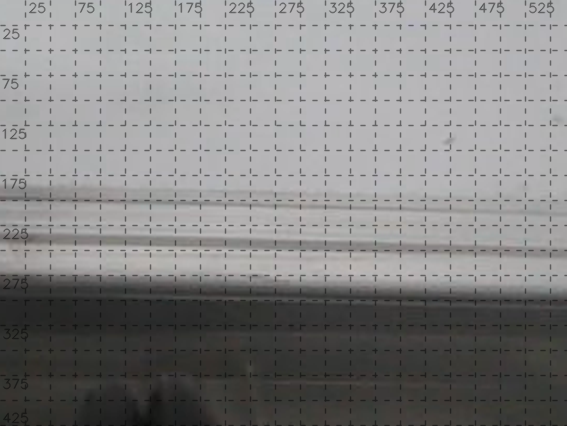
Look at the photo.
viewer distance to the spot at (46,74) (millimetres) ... 193
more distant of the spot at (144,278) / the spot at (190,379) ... spot at (190,379)
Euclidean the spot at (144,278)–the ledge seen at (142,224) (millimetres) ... 10
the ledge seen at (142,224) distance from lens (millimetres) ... 194
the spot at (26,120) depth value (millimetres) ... 191
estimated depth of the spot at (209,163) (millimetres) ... 197
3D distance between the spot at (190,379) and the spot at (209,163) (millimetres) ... 97
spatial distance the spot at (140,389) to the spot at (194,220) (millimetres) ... 105
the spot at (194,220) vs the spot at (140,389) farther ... spot at (140,389)
